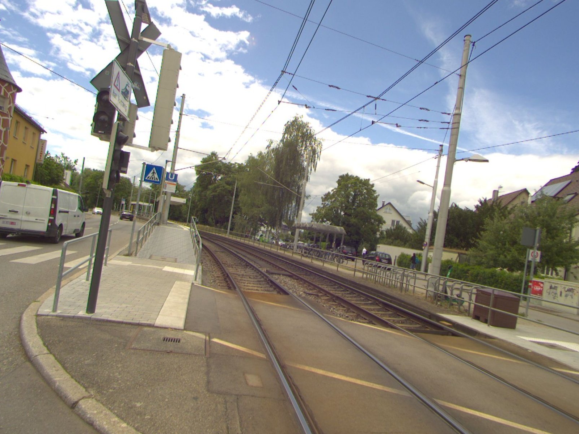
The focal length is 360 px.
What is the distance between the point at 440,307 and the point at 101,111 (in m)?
10.3

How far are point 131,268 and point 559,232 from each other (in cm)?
2775

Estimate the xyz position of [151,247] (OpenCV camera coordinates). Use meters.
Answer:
(-5.60, 1.22, 14.40)

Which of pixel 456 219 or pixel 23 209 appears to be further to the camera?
pixel 456 219

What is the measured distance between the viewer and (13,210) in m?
11.5

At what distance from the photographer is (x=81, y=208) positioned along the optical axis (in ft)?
51.1

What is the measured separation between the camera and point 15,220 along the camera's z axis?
448 inches

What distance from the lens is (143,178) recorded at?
12.2 m

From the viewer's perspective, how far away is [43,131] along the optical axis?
37828 mm

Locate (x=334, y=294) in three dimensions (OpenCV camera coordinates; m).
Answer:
(1.42, 2.37, 11.27)

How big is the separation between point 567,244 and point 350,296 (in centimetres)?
1970

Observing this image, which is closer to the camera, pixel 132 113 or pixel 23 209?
pixel 132 113

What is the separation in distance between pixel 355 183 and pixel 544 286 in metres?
38.6

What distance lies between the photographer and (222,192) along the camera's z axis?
69.0 meters

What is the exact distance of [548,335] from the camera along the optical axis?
9.38m

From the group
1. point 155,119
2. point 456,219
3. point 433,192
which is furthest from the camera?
point 456,219

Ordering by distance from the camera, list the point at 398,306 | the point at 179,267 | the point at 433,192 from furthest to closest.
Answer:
1. the point at 433,192
2. the point at 179,267
3. the point at 398,306

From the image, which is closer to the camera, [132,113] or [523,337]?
[132,113]

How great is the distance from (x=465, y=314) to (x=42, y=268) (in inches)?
440

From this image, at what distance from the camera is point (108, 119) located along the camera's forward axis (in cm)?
459

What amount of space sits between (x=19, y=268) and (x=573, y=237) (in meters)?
34.6

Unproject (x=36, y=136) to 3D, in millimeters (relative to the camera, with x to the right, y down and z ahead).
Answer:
(-26327, -8028, 37050)

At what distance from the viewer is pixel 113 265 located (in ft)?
31.2
